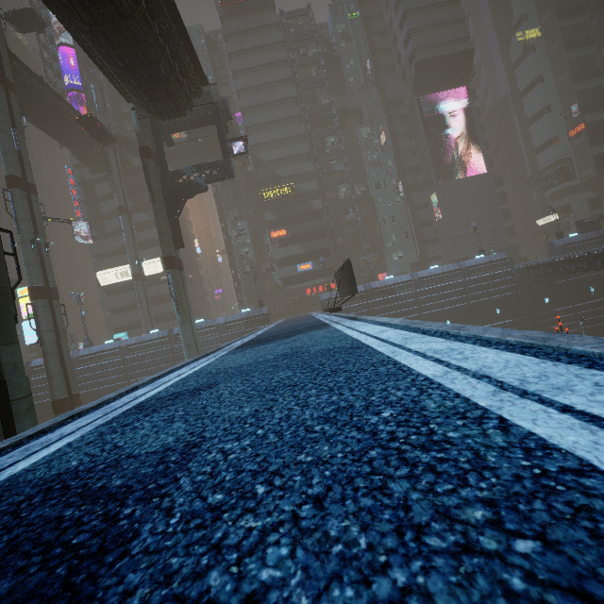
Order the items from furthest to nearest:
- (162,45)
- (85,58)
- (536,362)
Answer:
(85,58)
(162,45)
(536,362)

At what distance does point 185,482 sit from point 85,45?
24.8 m

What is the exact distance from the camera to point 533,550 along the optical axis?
650mm

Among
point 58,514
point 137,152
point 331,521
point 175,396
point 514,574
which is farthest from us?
point 137,152

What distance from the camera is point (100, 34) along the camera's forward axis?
1466 cm

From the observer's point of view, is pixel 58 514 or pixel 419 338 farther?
pixel 419 338

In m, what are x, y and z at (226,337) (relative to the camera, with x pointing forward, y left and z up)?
(36.16, 9.10, -4.24)

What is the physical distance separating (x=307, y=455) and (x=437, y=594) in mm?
745

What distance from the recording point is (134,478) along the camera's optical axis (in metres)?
1.47

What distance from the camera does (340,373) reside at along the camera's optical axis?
2.65 m

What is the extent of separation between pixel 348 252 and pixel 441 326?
1827 inches

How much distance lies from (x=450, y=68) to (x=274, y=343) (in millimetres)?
59198

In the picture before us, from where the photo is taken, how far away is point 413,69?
4622cm

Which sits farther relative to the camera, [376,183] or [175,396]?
[376,183]

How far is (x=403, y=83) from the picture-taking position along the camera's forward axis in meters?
50.5

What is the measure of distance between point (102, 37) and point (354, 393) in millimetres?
21247

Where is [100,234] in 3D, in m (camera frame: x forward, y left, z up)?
(48.28, 32.21, 10.79)

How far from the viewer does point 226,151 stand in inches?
992

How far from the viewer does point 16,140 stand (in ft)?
81.9

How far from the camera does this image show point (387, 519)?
0.83 m

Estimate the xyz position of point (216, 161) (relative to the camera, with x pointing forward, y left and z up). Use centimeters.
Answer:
(2511, 710, 1165)

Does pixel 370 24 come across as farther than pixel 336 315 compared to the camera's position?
Yes

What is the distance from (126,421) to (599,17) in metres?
101
